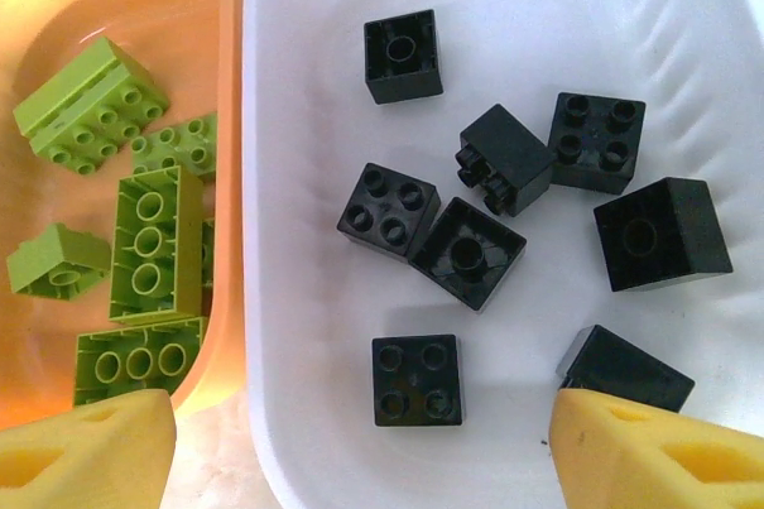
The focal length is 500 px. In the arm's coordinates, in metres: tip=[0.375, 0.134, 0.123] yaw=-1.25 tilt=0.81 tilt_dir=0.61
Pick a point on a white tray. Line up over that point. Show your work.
White tray: at (311, 299)
Going straight down, the gripper lands at: (434, 402)
Error right in the image ≈ -0.046 m
Error up in the image ≈ 0.039 m
Image right, in the arm's axes = (cos(yaw), sin(yaw)) = (cos(-1.25), sin(-1.25)) = (0.315, -0.949)
Image up, in the arm's axes = (-sin(yaw), cos(yaw)) = (0.949, 0.315)
Move = error right × image right + error up × image up = -0.046 × (0.315, -0.949) + 0.039 × (0.949, 0.315) = (0.023, 0.056) m
Target = tip + move = (0.375, 0.134) + (0.023, 0.056) = (0.398, 0.190) m
Length of the move = √(0.023² + 0.056²) = 0.061 m
Already lined up (within 0.02 m)? 0.061 ≥ 0.02, so no
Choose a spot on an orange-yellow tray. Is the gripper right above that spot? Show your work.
Orange-yellow tray: at (227, 71)
Going straight down, the gripper lands at: (434, 402)
Error right in the image ≈ -0.064 m
Error up in the image ≈ 0.117 m
Image right, in the arm's axes = (cos(yaw), sin(yaw)) = (cos(-1.25), sin(-1.25)) = (0.315, -0.949)
Image up, in the arm's axes = (-sin(yaw), cos(yaw)) = (0.949, 0.315)
Move = error right × image right + error up × image up = -0.064 × (0.315, -0.949) + 0.117 × (0.949, 0.315) = (0.091, 0.098) m
Target = tip + move = (0.375, 0.134) + (0.091, 0.098) = (0.466, 0.232) m
Length of the move = √(0.091² + 0.098²) = 0.134 m
Lined up (within 0.02 m)? 0.134 ≥ 0.02, so no
